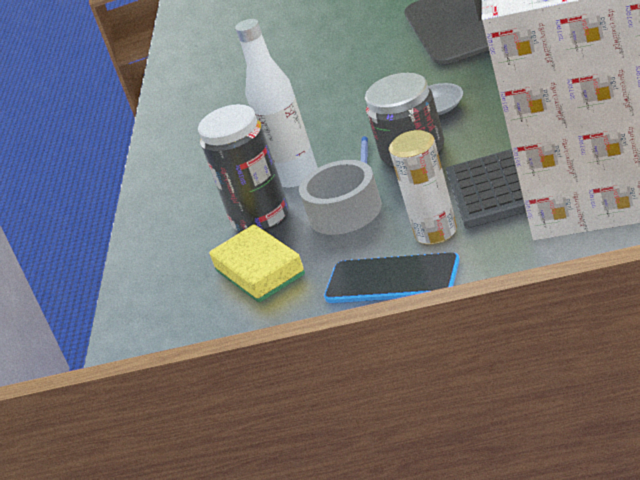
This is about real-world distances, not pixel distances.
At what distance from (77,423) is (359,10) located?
3.849 ft

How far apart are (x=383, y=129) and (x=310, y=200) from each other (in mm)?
147

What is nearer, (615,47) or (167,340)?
(615,47)

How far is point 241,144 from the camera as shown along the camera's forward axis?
1.74 meters

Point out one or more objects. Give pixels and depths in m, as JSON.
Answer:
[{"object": "bottle", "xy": [275, 108], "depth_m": 1.812}]

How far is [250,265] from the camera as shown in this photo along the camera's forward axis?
1.70 metres

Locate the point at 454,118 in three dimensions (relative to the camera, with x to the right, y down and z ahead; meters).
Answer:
(0.183, -0.165, 1.910)

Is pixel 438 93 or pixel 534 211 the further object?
pixel 438 93

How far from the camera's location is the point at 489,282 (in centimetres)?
119.4

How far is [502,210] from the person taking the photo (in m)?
1.68

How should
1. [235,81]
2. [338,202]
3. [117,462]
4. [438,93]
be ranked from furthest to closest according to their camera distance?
[235,81], [438,93], [338,202], [117,462]

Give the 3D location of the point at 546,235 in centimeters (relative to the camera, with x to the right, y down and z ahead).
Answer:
(26.3, -0.5, 163.0)

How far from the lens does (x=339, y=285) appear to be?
165.3 centimetres

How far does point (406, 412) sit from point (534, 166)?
0.43 m

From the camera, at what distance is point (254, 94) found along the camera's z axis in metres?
1.81

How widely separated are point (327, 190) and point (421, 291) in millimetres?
268

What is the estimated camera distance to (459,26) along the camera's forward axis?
6.906ft

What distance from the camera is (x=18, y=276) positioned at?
3.12m
